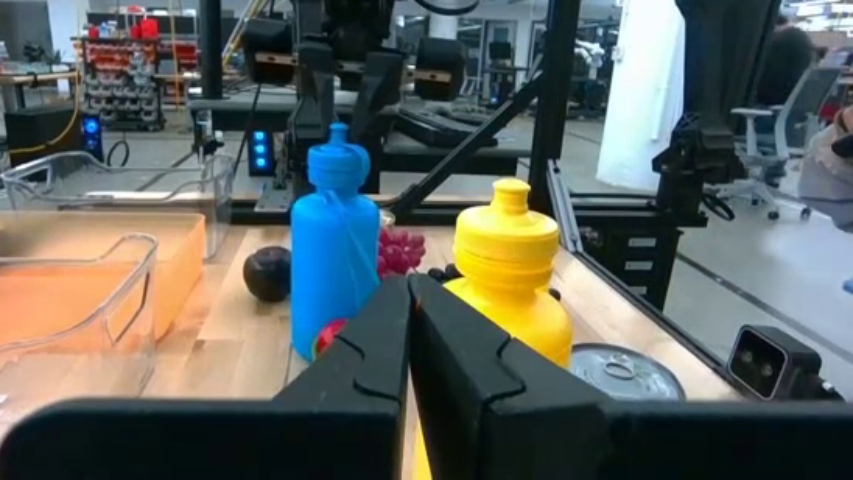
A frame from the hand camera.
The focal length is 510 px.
> With image rows numbered from the top starting at zero, is the row number of the bottle at pixel (335, 215) smaller than that of the can at pixel (618, 370)? Format: JSON
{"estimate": "yes"}
> If you rotated this photo by 180 degrees, would the bottle at pixel (335, 215) be the higher of the two, compared with the can at pixel (618, 370)? Format: JSON
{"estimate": "no"}
> Suppose the picture is rotated 270 degrees counterclockwise. Is the dark fruit at pixel (266, 264) then in the top or bottom half? Format: JSON
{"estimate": "top"}
> Suppose the can at pixel (618, 370) gets flicked horizontally so it crosses the whole picture before leaving. Does it go left or right? Format: JSON
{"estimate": "left"}
> Does the can at pixel (618, 370) come after or before the image centre in a right-to-left scan? Format: JSON
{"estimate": "before"}
